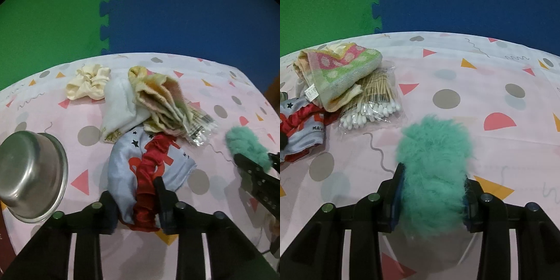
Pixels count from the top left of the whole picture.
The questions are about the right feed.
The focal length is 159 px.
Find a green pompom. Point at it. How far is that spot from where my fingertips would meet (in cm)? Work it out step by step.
Where the fingertips would meet: at (430, 168), depth ≈ 12.9 cm
Green pompom: at (434, 153), depth ≈ 10.6 cm
Forward = object depth − fingertip depth = 10.6 − 12.9 = -2.3 cm
Right of the fingertips ≈ 0.2 cm
Down from the fingertips ≈ -1.7 cm
Distance = √(forward² + right² + down²) = √((-2.3)² + 0.2² + (-1.7)²) = 2.9 cm
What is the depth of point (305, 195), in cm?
10.2
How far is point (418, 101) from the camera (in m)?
0.18
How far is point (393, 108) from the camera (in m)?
0.15
